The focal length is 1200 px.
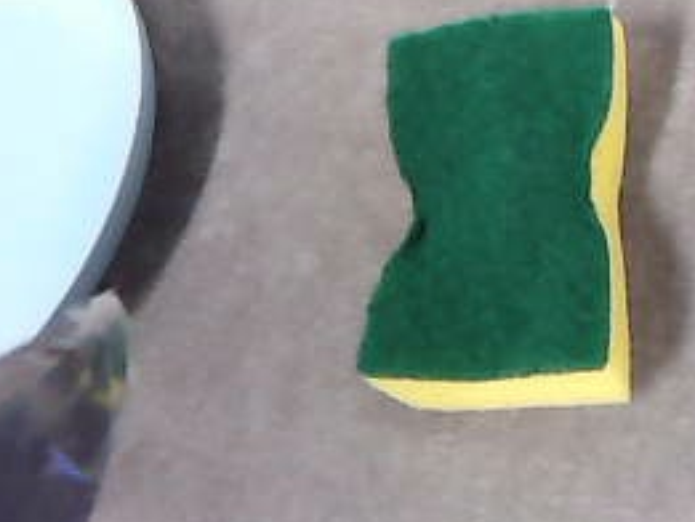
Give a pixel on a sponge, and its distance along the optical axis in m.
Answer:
(496, 201), 0.303 m

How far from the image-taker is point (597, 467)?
0.306 metres

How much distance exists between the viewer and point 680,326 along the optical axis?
30.5cm

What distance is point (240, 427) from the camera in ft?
1.187

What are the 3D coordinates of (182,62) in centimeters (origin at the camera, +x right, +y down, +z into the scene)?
(-5.6, -6.8, 42.0)

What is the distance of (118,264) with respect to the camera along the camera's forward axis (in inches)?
15.87

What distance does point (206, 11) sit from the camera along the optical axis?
423 millimetres

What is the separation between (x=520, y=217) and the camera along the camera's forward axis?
11.75 inches

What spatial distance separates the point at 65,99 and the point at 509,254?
197mm

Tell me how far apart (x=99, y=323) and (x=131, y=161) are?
0.822ft

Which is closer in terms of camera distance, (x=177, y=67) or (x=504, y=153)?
(x=504, y=153)

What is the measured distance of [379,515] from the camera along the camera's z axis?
13.08 inches

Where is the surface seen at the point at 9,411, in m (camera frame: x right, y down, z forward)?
(-0.028, 0.012, 0.112)

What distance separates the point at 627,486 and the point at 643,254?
0.060 meters

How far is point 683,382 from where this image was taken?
0.301 meters

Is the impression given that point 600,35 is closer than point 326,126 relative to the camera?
Yes

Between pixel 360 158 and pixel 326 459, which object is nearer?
pixel 326 459

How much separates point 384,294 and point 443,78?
6.0 cm
